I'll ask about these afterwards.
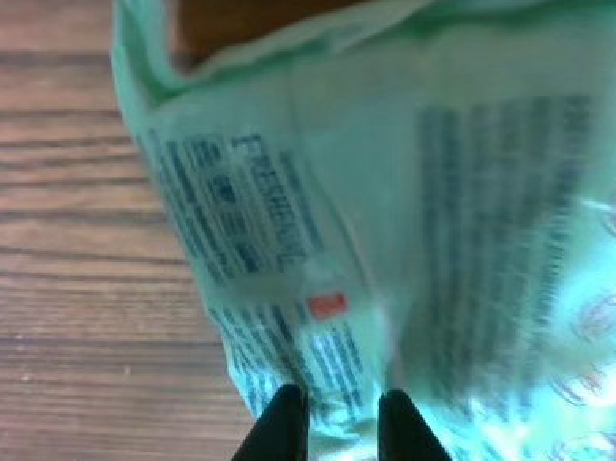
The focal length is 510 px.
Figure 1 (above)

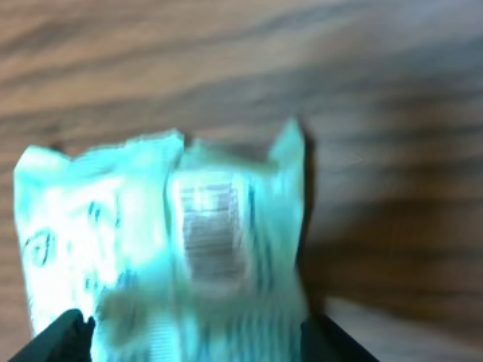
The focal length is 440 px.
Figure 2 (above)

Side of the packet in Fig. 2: left.
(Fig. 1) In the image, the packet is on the right.
